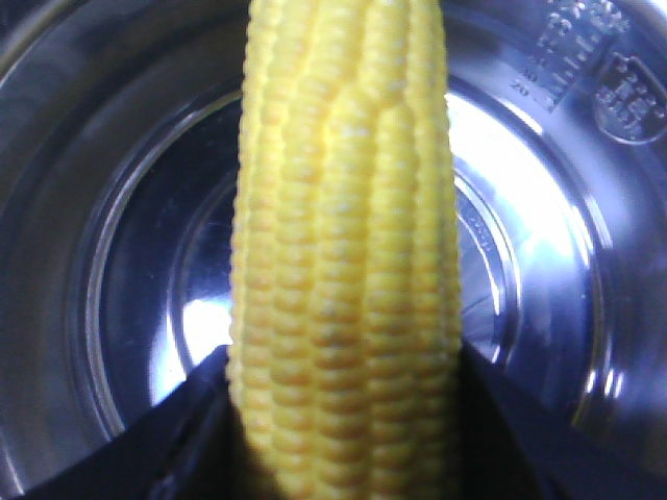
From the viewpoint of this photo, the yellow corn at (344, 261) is 82 mm away.
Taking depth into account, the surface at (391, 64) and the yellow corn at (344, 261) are 36 mm apart.
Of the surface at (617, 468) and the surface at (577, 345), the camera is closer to the surface at (617, 468).
